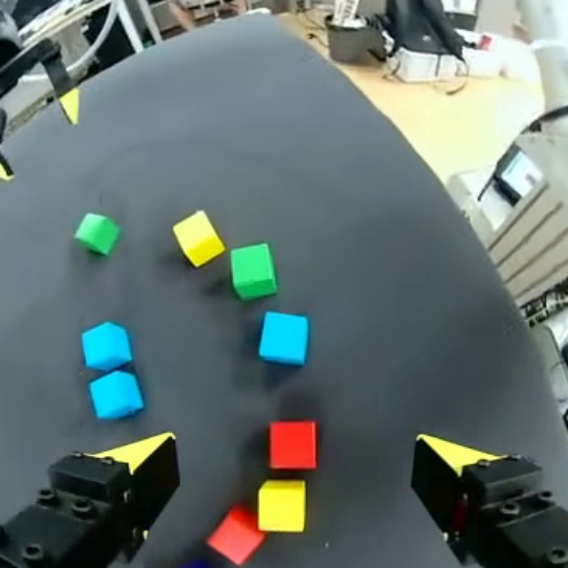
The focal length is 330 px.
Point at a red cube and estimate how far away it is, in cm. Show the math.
Position in the image: (294, 446)
Endpoints: (270, 446), (317, 446)
Size in the image = 317 − 270 = 47 px
Actual size ≈ 3.1 cm
Distance = focal length × actual size / size in the image = 330 × 3.1 / 47 = 21.8 cm
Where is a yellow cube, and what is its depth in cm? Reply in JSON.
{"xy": [281, 505], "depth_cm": 19.3}
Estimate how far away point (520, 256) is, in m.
0.523
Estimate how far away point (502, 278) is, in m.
0.256
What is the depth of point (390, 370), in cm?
24.2
